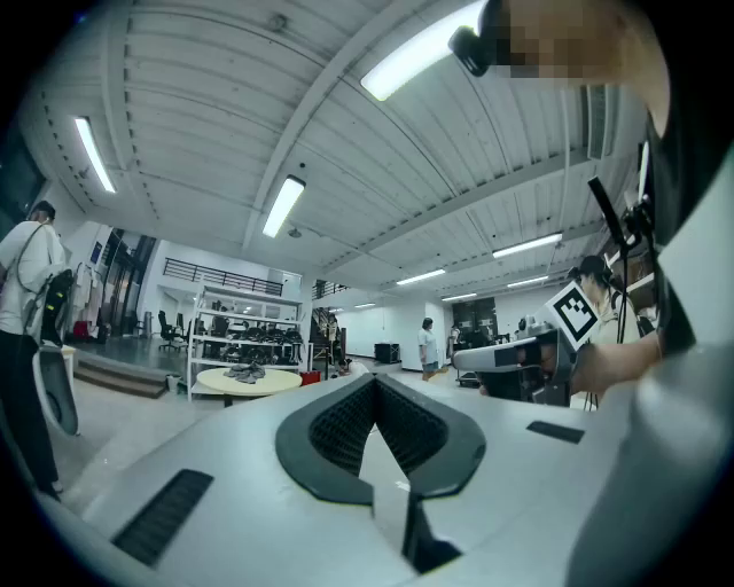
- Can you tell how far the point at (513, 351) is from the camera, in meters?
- It's 0.151 meters away.
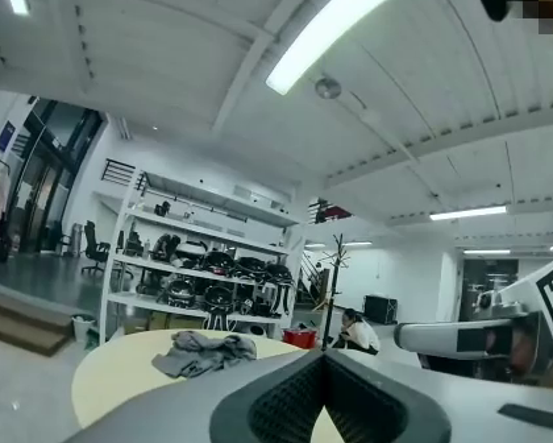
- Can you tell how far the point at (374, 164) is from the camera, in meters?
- It's 2.486 meters away.
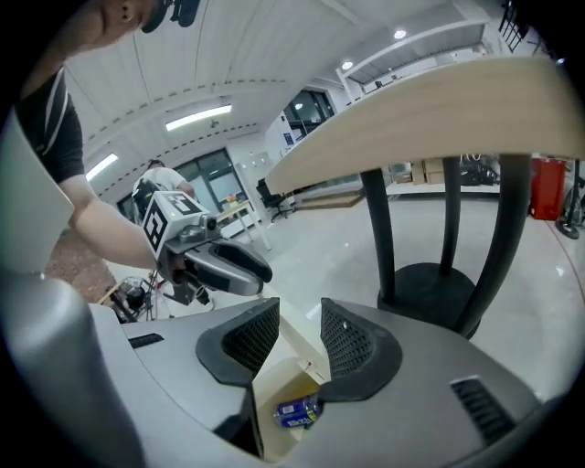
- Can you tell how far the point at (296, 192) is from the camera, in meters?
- It's 4.644 meters away.
